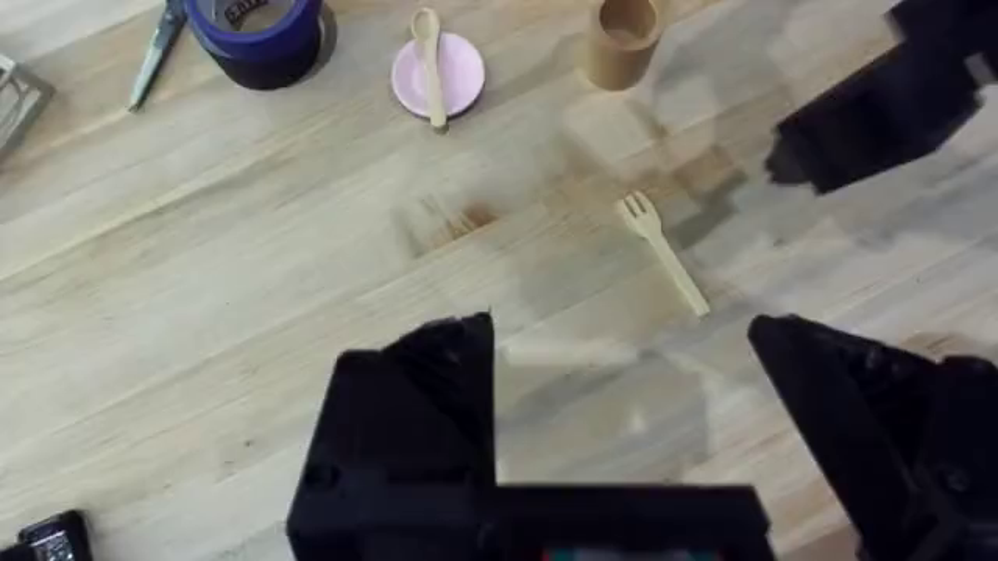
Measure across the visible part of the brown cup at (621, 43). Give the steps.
Actual size ≈ 5.4 cm
Edge pixels: (586, 40), (656, 47)
Size in the image = √((656 − 586)² + (47 − 40)²) = 70 px
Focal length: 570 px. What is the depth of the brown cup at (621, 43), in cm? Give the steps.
Depth = focal length × actual size / size in the image = 570 × 5.4 / 70 = 44.0 cm
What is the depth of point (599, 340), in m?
0.45
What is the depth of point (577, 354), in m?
0.45
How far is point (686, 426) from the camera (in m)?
0.43
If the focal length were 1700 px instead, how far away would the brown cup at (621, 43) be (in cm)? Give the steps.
Depth = focal length × actual size / size in the image = 1700 × 5.4 / 70 = 131.1 cm
